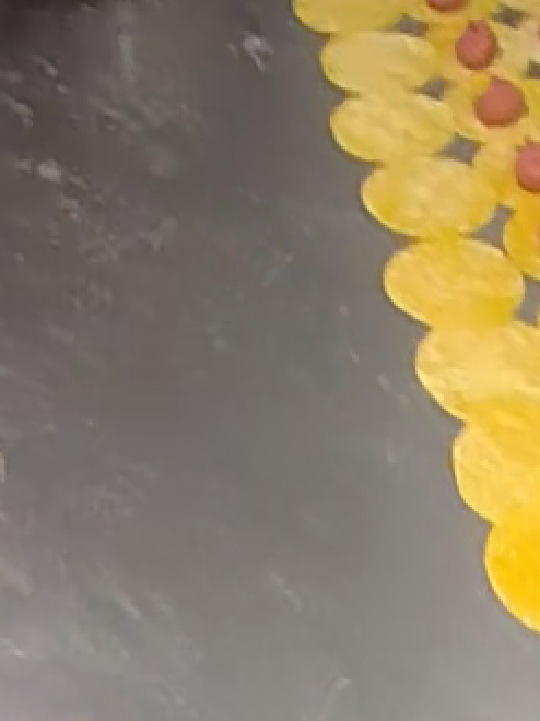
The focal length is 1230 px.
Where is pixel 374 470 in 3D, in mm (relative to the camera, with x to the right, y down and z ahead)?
(55, 58, 644)

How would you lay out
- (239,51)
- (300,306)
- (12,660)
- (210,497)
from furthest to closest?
1. (239,51)
2. (300,306)
3. (210,497)
4. (12,660)

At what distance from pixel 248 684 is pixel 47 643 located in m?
0.10

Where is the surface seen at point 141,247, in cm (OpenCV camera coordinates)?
(-8.2, -7.1, 79.9)

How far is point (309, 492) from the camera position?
2.100 ft

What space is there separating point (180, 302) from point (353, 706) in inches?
11.80

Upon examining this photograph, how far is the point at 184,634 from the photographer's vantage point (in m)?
0.58

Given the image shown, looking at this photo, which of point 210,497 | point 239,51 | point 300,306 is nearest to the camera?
point 210,497

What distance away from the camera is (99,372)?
2.367 ft

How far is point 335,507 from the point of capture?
0.64 metres

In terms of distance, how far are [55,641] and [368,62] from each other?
52.3 centimetres

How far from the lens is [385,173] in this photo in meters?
0.82

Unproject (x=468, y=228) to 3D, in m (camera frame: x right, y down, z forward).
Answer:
(0.127, -0.084, 0.786)

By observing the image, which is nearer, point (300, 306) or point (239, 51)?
point (300, 306)

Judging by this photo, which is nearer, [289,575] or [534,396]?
[289,575]

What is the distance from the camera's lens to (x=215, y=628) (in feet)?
1.93

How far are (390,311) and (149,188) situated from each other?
0.635 ft

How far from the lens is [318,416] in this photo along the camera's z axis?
67.4cm

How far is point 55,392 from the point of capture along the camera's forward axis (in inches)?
27.85

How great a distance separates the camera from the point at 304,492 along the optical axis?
640 mm

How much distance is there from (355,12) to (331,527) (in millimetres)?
467

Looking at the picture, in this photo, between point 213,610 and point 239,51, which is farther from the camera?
point 239,51

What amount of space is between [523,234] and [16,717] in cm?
41.8
